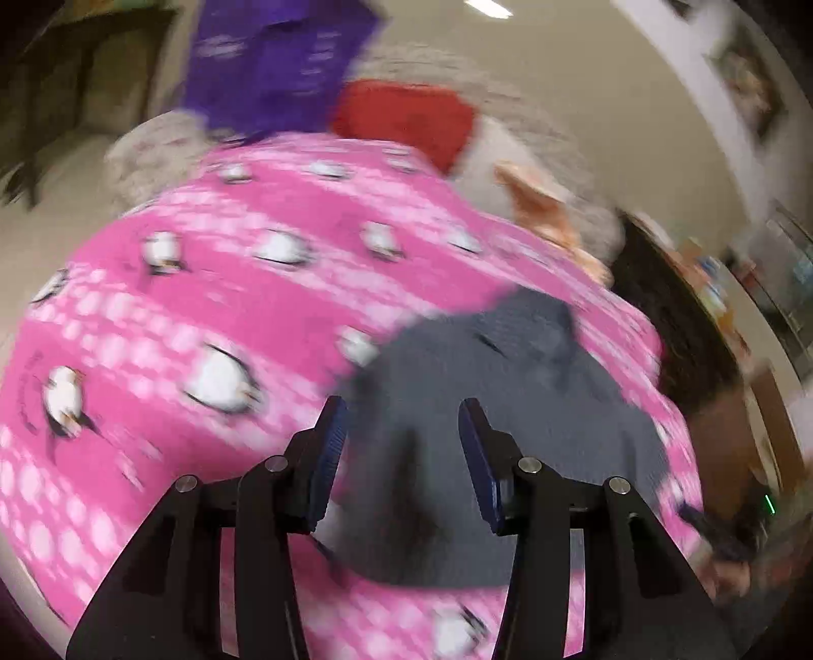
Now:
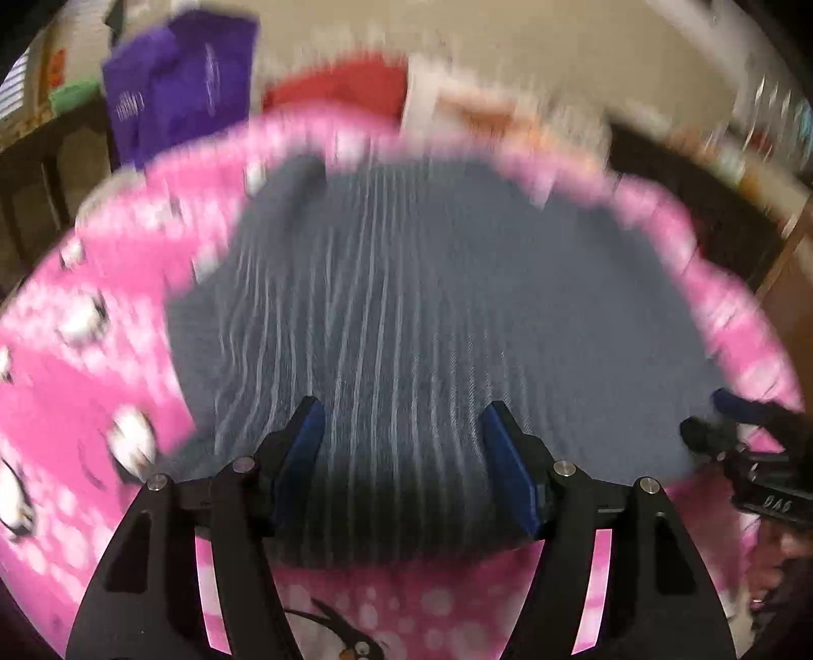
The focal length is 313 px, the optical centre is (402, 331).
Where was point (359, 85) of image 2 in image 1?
[434, 124]
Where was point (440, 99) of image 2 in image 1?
[499, 168]
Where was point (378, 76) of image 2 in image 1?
[453, 122]
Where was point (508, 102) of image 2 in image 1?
[556, 201]
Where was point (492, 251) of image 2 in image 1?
[550, 401]
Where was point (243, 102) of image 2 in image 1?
[333, 101]
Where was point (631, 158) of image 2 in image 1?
[628, 265]
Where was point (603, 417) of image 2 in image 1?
hidden
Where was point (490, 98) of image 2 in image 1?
[543, 190]
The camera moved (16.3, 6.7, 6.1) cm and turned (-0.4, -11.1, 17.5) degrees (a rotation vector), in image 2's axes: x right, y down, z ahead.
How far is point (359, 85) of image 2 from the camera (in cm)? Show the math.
Match in image 1: (434, 124)
Lens distortion: too large to triangulate
Depth ≈ 64.6 cm
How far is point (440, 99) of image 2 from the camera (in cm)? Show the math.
Match in image 1: (499, 168)
Lens distortion: too large to triangulate
Depth ≈ 64.3 cm
